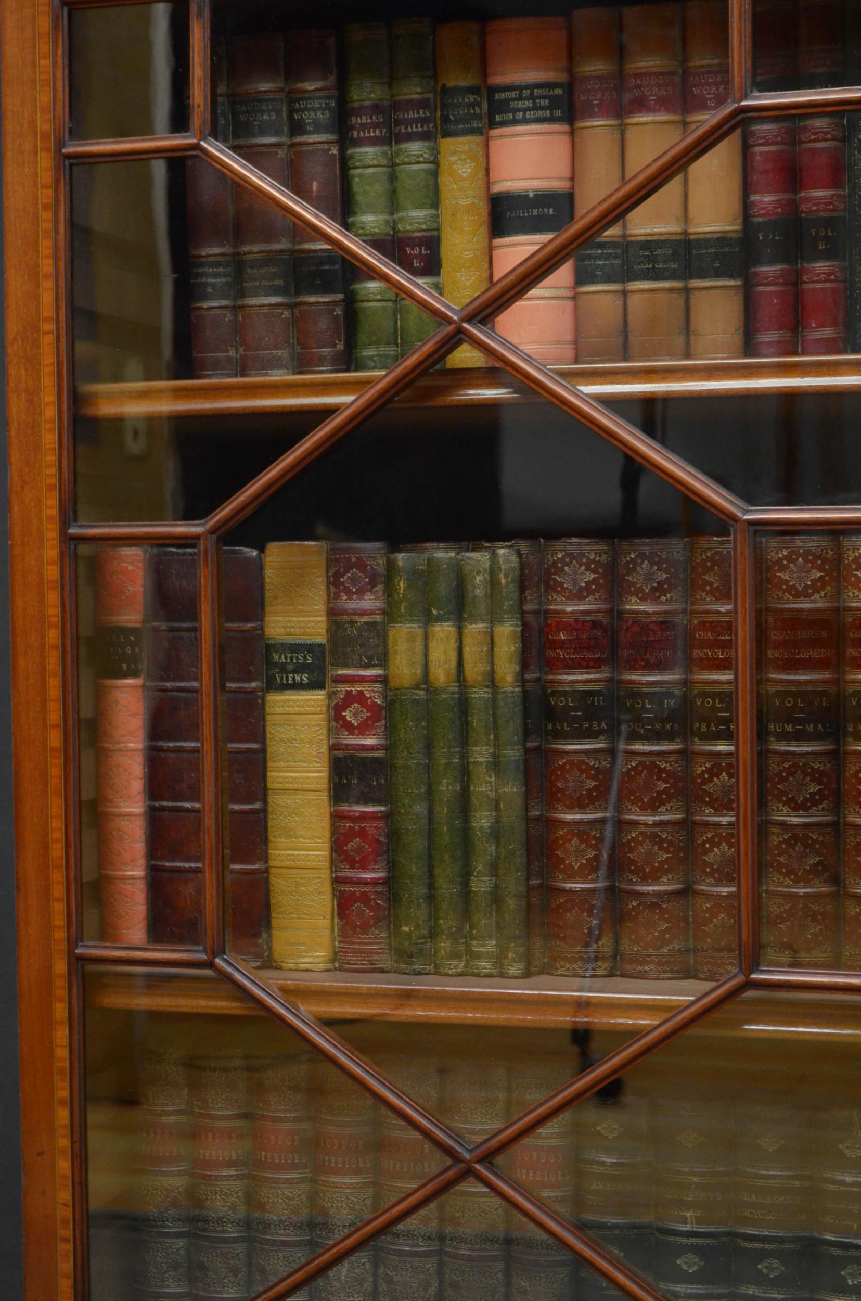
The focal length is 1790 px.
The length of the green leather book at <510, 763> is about 9.0 in.
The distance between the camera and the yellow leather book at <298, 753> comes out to 38.7 in.
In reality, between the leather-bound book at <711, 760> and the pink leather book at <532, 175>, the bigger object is the leather-bound book.
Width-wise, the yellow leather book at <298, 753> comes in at 1.3 in.
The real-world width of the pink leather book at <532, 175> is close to 1.7 in.
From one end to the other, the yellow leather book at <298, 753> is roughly 9.2 in.
